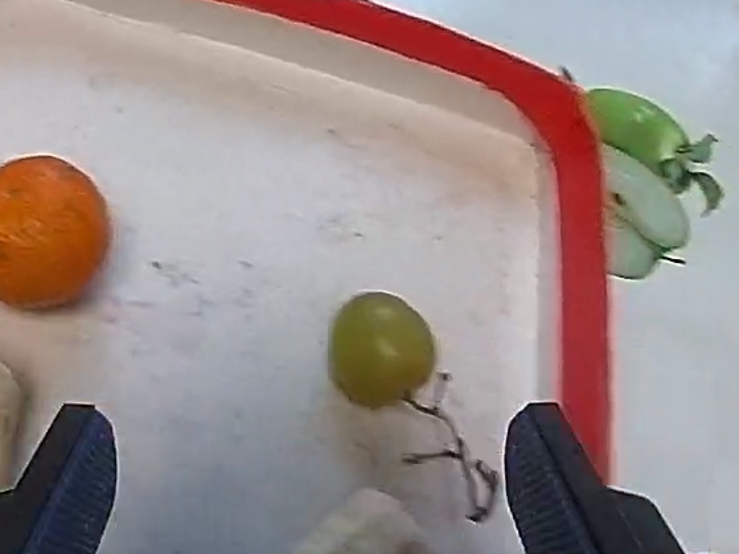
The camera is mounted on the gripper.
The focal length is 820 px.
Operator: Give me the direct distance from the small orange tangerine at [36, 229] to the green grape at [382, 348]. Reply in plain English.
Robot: The distance is about 0.08 m.
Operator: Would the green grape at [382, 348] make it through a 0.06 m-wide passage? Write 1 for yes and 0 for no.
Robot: 1
